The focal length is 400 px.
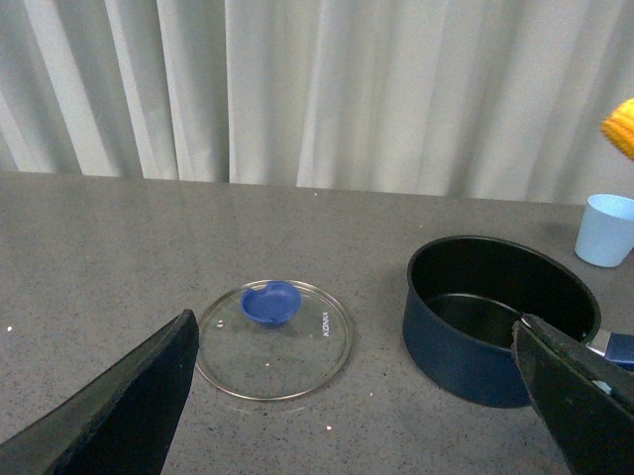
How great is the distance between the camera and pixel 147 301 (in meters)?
0.47

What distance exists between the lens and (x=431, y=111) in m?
0.64

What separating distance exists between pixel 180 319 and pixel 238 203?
0.61m

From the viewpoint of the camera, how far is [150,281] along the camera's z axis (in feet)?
1.64

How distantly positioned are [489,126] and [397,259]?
0.30 m

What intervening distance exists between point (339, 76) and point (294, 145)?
0.476 ft

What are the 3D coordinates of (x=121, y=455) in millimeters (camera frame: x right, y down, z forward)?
(-34, 38, 69)

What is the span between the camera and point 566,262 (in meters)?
0.55

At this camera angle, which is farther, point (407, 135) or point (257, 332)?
point (407, 135)

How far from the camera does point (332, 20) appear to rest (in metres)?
0.58

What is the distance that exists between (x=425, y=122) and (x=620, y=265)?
1.148 feet

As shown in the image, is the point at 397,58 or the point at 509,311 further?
the point at 397,58

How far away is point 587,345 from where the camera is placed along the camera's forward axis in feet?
1.02

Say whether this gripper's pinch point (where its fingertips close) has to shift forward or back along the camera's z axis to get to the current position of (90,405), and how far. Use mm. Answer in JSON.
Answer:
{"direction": "back", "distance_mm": 35}

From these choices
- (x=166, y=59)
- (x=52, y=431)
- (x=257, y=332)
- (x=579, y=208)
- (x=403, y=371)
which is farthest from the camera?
(x=579, y=208)

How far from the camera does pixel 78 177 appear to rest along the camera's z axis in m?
0.78

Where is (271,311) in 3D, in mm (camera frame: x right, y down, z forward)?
(-44, 67, 391)

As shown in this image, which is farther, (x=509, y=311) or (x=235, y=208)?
(x=235, y=208)

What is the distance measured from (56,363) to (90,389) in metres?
0.39

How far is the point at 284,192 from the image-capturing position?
28.84 inches

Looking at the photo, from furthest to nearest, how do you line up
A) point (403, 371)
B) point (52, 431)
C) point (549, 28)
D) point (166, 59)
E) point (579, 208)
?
point (579, 208), point (166, 59), point (549, 28), point (403, 371), point (52, 431)

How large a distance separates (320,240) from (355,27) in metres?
0.33

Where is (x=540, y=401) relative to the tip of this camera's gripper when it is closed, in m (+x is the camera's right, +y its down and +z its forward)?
(0.042, 0.015, -0.012)

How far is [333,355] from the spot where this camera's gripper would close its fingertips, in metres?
0.31

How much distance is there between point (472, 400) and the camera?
35.1cm

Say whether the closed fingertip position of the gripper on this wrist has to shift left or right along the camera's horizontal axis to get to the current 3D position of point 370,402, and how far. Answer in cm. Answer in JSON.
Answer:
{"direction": "right", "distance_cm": 4.0}

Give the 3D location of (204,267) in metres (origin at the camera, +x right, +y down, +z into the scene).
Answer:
(-0.149, 0.033, 0.527)
